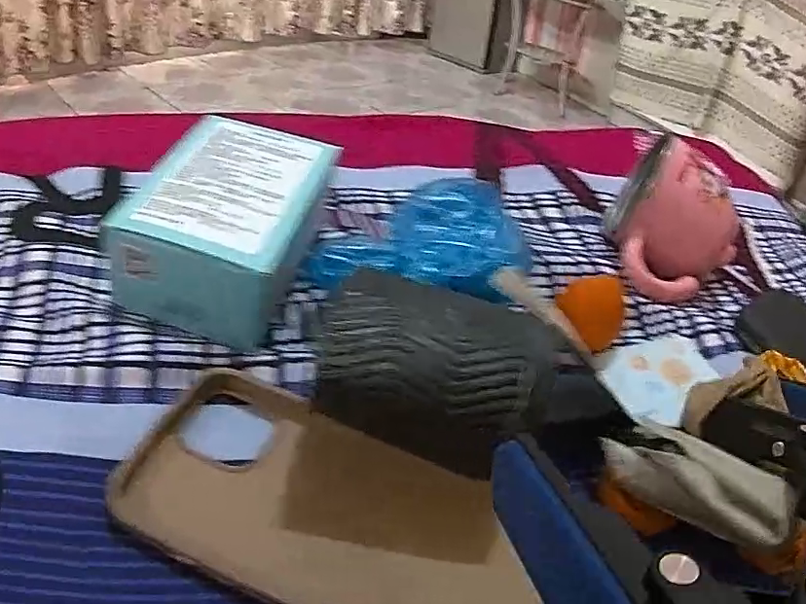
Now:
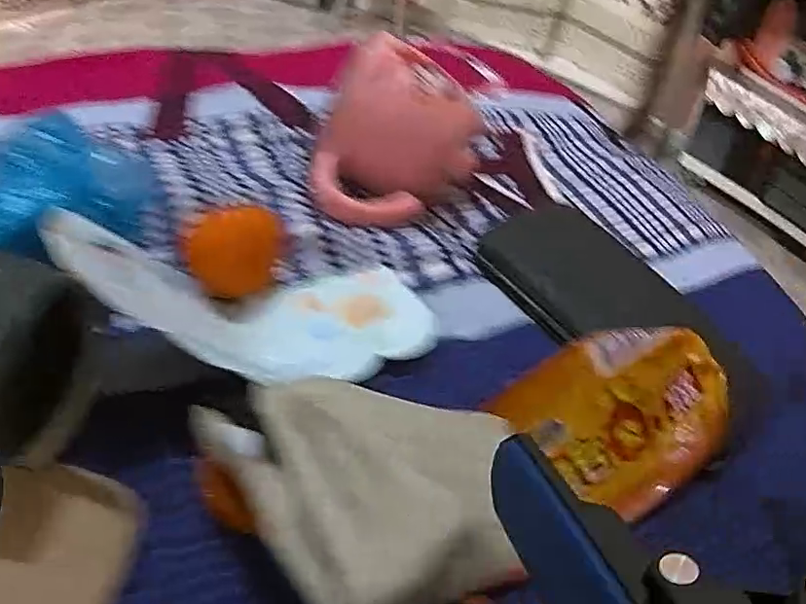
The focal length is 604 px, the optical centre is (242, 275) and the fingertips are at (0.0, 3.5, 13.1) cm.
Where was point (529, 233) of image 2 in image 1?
[770, 315]
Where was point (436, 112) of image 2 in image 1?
[714, 209]
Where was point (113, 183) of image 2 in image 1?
[507, 246]
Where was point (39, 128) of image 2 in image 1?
[450, 189]
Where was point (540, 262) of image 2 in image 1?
[784, 340]
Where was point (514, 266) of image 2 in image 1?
[767, 343]
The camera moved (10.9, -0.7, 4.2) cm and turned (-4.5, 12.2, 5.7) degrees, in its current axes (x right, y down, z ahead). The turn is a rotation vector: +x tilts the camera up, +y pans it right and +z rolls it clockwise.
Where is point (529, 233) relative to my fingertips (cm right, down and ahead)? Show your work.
In image 1: (770, 315)
Lens distortion: too large to triangulate
Depth by eye ≈ 26.0 cm
Right of the camera ≈ 13.4 cm
Down from the camera ≈ -2.0 cm
From the fingertips = (right, down, depth) − fingertips = (13.4, -2.0, 26.0) − (0.0, 3.5, 13.1) = (13.4, -5.5, 12.9) cm
If I closed now, would that point be between the fingertips? no
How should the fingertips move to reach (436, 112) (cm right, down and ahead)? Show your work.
In image 1: (714, 209)
Lens distortion: too large to triangulate
Depth by eye ≈ 26.0 cm
Right of the camera ≈ 8.9 cm
Down from the camera ≈ -7.5 cm
From the fingertips = (right, down, depth) − fingertips = (8.9, -7.5, 26.0) − (0.0, 3.5, 13.1) = (8.9, -11.0, 12.9) cm
If I closed now, would that point be between the fingertips? no
